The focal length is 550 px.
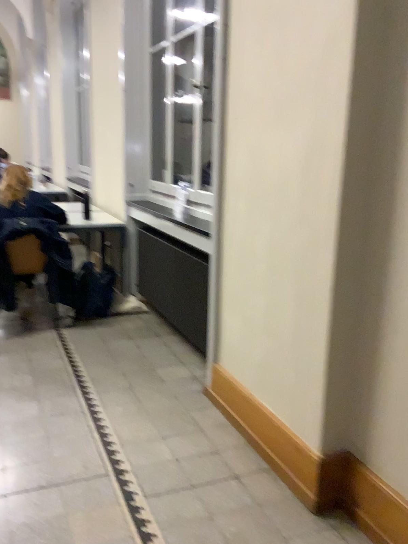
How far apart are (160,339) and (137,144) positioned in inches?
63.3

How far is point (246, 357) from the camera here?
8.35 ft

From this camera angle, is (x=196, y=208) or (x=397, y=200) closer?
(x=397, y=200)

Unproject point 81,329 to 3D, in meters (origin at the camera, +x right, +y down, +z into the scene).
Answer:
(-0.92, 0.43, 4.06)

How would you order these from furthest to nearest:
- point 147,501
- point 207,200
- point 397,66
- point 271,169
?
point 207,200
point 271,169
point 147,501
point 397,66

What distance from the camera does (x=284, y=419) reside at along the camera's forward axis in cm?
225

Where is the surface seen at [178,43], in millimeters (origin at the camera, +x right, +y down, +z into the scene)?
(-194, -1765, 4239)

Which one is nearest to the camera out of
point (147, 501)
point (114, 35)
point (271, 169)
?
point (147, 501)

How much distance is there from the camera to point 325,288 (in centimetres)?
198

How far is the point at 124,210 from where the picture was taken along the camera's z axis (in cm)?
448

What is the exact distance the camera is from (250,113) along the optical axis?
2.37m

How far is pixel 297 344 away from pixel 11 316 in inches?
99.0

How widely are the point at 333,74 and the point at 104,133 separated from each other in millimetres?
3300

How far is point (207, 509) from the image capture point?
6.72 feet

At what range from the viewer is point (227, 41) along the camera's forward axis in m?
2.53

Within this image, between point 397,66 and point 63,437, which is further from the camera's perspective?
point 63,437

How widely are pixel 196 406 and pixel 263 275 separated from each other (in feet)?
3.01

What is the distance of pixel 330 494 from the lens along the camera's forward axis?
2.08 metres

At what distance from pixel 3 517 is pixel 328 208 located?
1.61 metres

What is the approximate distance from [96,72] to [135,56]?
556 millimetres

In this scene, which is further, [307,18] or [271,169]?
[271,169]

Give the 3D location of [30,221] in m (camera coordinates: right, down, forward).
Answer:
(-1.25, -0.36, 3.92)

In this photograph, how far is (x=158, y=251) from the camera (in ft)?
12.3
